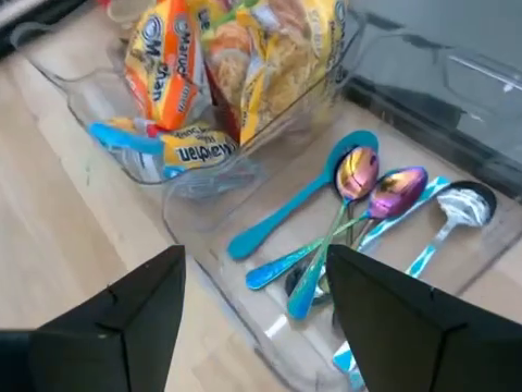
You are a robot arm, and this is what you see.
Right now, the spoon at (247,241) is 0.22 m from the gripper tips.
